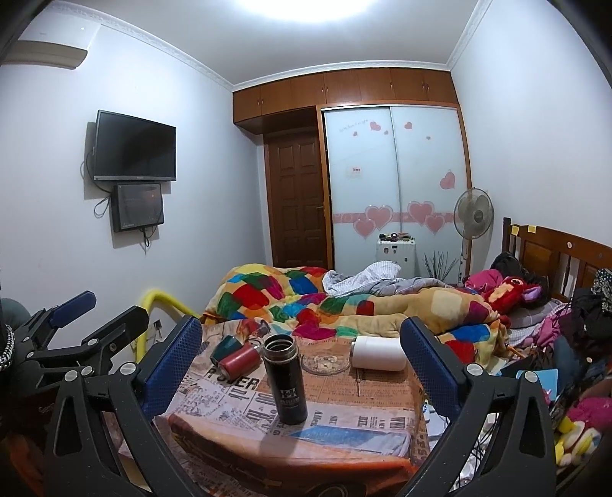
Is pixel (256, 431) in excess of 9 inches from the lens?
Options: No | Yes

Yes

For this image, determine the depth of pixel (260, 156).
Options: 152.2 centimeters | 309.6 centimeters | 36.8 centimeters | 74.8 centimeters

309.6 centimeters

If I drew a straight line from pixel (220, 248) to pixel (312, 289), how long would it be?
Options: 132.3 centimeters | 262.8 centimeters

132.3 centimeters

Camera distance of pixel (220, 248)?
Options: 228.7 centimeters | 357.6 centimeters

228.7 centimeters

